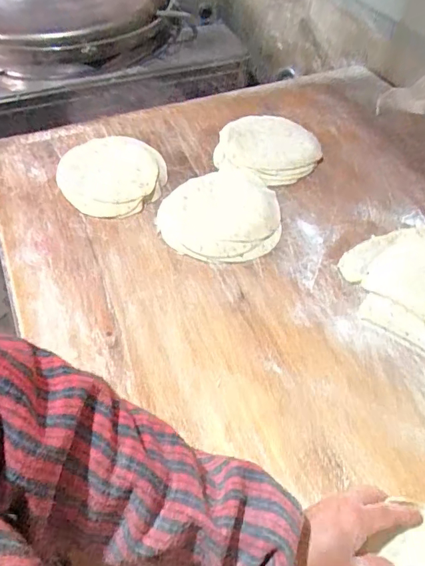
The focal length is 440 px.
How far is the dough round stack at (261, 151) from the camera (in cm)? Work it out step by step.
Opposite edges: (213, 153), (323, 153)
Physical size: about 18.6 cm
Size in the image = 323 - 213 = 110 px
Depth = focal length * physical size / size in the image = 440 * 18.6 / 110 = 74.4 cm
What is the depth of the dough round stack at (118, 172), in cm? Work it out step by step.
Opposite edges: (55, 177), (167, 177)
Physical size: about 17.5 cm
Size in the image = 167 - 55 = 112 px
Depth = focal length * physical size / size in the image = 440 * 17.5 / 112 = 68.8 cm
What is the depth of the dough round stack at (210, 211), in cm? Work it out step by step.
Opposite edges: (156, 216), (281, 216)
Physical size: about 18.0 cm
Size in the image = 281 - 156 = 125 px
Depth = focal length * physical size / size in the image = 440 * 18.0 / 125 = 63.4 cm
